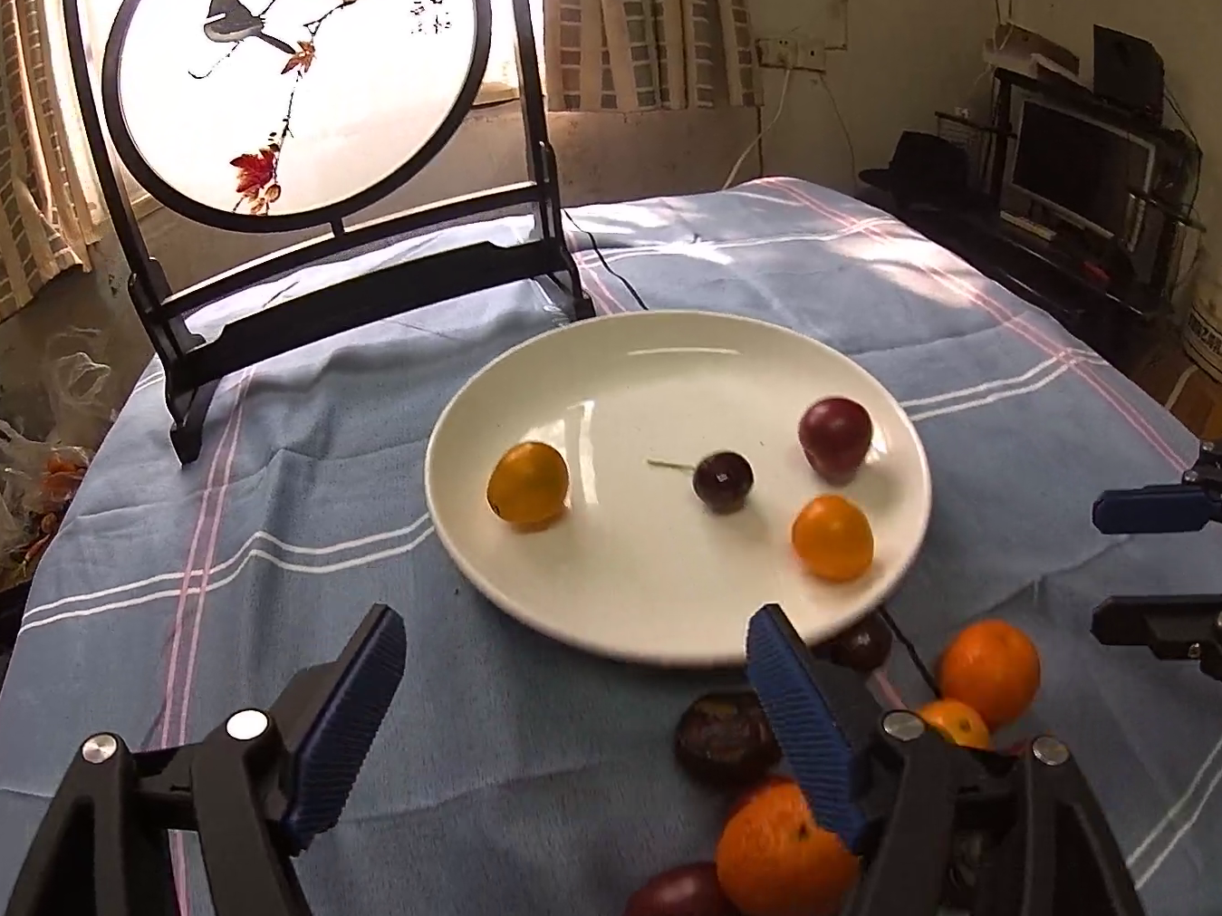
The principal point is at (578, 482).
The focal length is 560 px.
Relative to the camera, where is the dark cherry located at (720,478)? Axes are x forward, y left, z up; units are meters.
(0.254, -0.068, -0.004)
